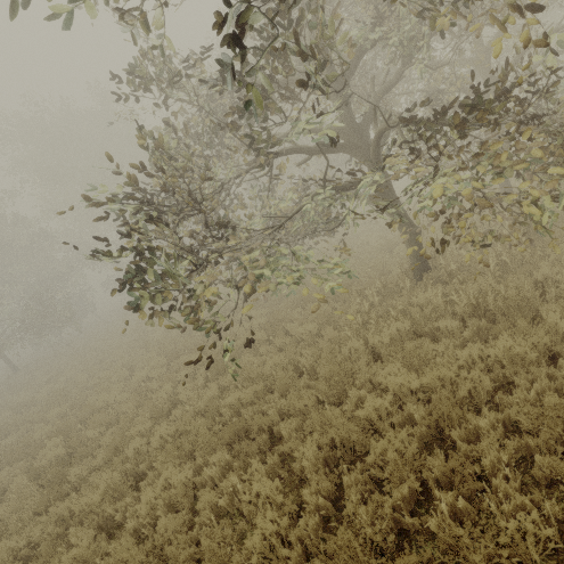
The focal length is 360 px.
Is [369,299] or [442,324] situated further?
[369,299]

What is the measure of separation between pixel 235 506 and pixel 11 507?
599 cm

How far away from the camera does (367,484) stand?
182 inches

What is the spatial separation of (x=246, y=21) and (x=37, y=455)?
1276 centimetres

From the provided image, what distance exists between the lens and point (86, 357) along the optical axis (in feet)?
72.6

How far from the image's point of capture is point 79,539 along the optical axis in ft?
19.9

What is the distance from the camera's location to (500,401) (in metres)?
4.75

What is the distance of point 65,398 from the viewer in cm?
1487

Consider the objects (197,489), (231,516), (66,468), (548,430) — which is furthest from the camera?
(66,468)

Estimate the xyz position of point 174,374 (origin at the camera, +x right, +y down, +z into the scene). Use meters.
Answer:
(-3.42, 3.01, 11.82)

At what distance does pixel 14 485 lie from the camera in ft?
30.6

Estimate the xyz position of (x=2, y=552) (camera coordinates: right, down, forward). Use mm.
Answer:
(-5064, 4934, 6686)

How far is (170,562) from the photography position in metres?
4.84

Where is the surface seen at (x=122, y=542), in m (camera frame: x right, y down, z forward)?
(-2.42, 3.99, 5.51)

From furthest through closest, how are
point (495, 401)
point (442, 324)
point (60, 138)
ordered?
point (60, 138) > point (442, 324) > point (495, 401)

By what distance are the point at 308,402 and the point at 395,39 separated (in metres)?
7.57

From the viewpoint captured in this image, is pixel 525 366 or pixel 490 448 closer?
pixel 490 448

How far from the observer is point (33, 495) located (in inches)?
340

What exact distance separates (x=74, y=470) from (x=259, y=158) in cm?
807

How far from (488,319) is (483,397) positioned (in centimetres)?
211

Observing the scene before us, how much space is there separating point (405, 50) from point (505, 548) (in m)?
10.1

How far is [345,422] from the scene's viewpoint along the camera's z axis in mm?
5368

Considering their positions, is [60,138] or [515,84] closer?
[515,84]
